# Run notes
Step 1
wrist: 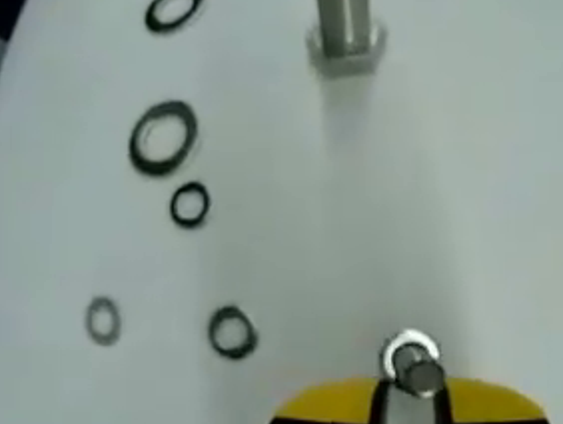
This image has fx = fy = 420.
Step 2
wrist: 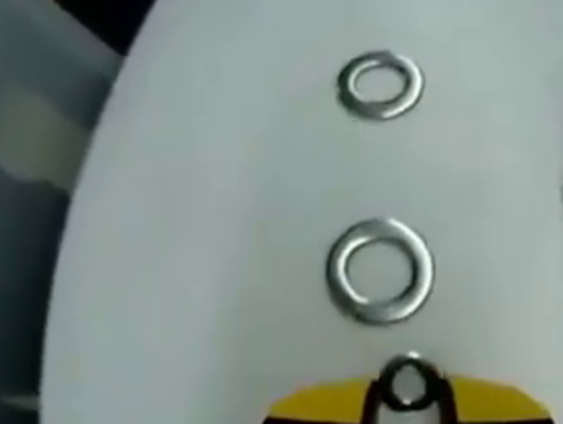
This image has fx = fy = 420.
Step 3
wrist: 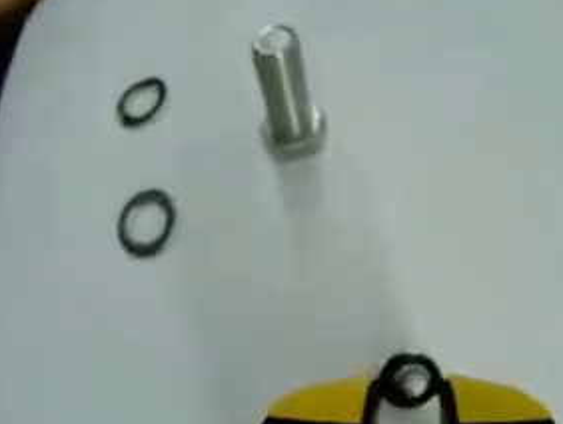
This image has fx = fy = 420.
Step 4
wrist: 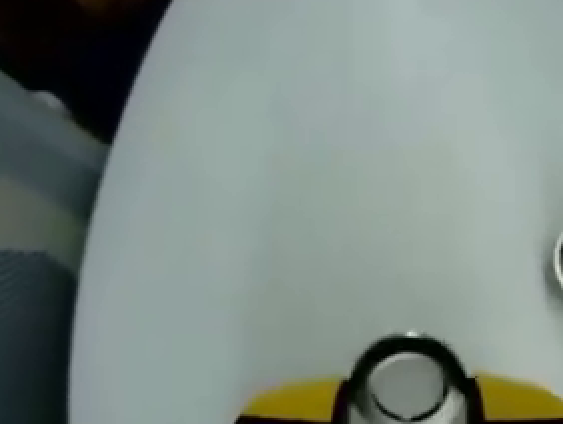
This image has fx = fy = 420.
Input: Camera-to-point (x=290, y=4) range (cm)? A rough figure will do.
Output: 25 centimeters
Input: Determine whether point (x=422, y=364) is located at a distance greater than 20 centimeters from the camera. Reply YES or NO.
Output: NO
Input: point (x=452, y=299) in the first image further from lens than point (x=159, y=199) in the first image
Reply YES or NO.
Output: NO
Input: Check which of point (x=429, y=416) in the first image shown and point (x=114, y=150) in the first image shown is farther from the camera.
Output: point (x=114, y=150) in the first image shown
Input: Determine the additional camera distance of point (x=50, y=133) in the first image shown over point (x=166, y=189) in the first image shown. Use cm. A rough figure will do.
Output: 3 centimeters
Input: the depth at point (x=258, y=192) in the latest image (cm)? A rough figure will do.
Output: 19 centimeters
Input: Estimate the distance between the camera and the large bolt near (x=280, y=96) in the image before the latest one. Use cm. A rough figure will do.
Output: 18 centimeters
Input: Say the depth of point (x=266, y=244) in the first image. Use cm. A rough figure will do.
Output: 15 centimeters
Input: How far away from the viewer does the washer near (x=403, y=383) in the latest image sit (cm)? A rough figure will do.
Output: 13 centimeters
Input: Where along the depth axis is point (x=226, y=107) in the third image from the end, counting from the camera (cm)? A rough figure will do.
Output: 19 centimeters
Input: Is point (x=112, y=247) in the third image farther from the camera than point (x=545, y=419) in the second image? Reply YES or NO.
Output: YES
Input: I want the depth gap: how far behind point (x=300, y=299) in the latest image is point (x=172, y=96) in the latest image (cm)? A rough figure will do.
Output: 7 centimeters
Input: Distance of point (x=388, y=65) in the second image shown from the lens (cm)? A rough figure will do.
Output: 17 centimeters
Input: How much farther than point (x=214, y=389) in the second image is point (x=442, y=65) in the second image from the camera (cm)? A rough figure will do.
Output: 3 centimeters
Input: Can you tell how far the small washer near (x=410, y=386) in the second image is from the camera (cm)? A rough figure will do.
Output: 12 centimeters
